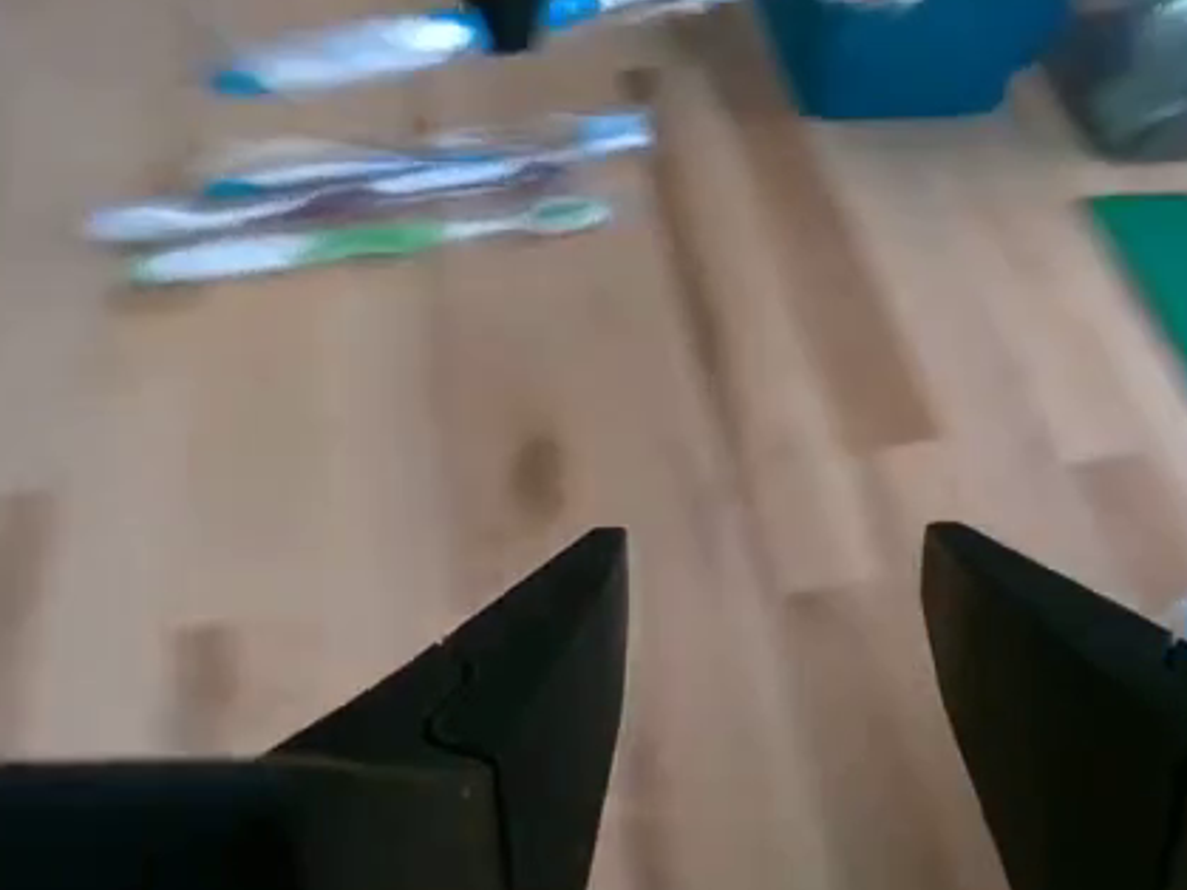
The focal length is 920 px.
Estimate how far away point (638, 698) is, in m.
0.28
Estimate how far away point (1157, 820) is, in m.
0.06
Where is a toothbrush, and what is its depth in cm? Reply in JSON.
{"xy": [242, 256], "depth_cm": 35.5}
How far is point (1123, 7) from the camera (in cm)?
40.8
